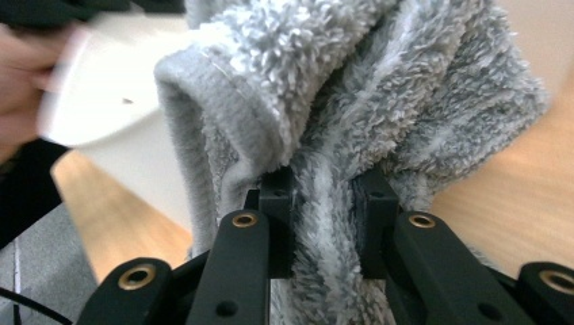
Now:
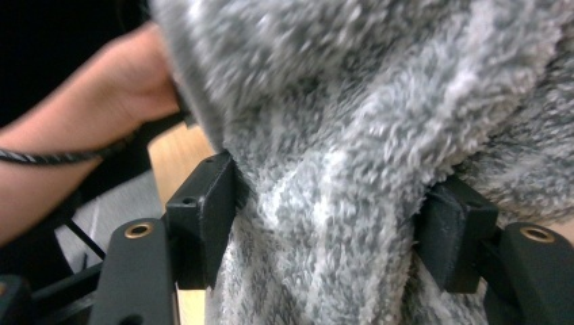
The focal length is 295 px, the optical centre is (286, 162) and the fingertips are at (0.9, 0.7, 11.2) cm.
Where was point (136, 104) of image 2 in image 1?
[3, 127]
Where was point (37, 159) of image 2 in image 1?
out of view
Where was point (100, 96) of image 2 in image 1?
out of view
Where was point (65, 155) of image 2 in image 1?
out of view
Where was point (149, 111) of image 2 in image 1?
[21, 134]
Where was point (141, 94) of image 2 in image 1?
[6, 112]
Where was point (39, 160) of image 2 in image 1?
out of view
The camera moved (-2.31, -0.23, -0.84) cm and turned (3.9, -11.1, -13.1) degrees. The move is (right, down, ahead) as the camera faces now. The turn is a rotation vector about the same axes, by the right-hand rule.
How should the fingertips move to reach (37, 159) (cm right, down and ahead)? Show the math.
In image 1: out of view, so can't triangulate
Depth ≈ 24.1 cm
Right of the camera ≈ -20.6 cm
Down from the camera ≈ -0.3 cm
From the fingertips = (right, down, depth) − fingertips = (-20.6, -0.3, 24.1) − (0.9, 0.7, 11.2) = (-21.5, -1.0, 12.9) cm
Would the fingertips close on that exact spot? no
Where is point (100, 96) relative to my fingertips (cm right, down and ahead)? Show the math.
In image 1: out of view, so can't triangulate
Depth ≈ 24.4 cm
Right of the camera = (x − centre x) × depth ÷ focal length = (100 − 286) × 24.4 ÷ 295 = -15.4 cm
Down from the camera = (y − centre y) × depth ÷ focal length = (96 − 162) × 24.4 ÷ 295 = -5.5 cm
From the fingertips = (right, down, depth) − fingertips = (-15.4, -5.5, 24.4) − (0.9, 0.7, 11.2) = (-16.3, -6.2, 13.2) cm
Would the fingertips close on that exact spot? no
